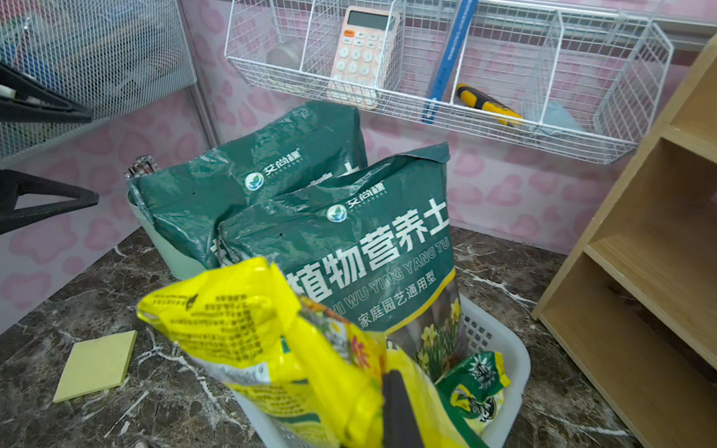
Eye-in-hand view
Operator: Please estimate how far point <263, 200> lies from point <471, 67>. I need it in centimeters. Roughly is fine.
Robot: Around 40 centimeters, point to point.
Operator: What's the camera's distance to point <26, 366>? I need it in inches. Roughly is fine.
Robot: It's roughly 18 inches from the lens.
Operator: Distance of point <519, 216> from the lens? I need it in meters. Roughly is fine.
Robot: Maybe 0.63 meters.
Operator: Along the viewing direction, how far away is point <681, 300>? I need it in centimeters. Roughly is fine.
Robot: Looks like 31 centimeters.
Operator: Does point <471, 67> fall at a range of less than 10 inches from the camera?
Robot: no
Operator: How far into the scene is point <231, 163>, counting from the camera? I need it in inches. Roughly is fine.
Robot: Depth: 12 inches.
